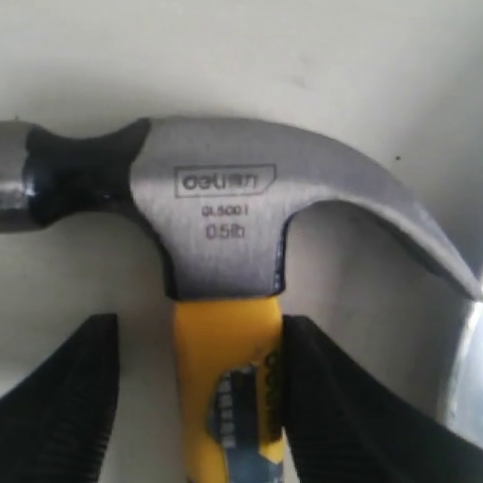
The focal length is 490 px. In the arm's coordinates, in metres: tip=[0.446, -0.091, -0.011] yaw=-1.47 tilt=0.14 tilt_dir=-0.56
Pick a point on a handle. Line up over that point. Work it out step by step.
Handle: at (226, 339)
Where the gripper would land: (204, 351)
Error right in the image ~ 0.004 m
Error up in the image ~ 0.009 m
Image right, in the arm's axes = (cos(yaw), sin(yaw)) = (cos(-1.47), sin(-1.47)) = (0.101, -0.995)
Image up, in the arm's axes = (-sin(yaw), cos(yaw)) = (0.995, 0.101)
Move = error right * image right + error up * image up = 0.004 * (0.101, -0.995) + 0.009 * (0.995, 0.101) = (0.009, -0.003) m
Target = tip + move = (0.446, -0.091) + (0.009, -0.003) = (0.455, -0.094) m
Distance to move = sqrt(0.009**2 + (-0.003)**2) = 0.009 m
Lined up before moving (within 0.02 m)? 0.009 < 0.02, so yes
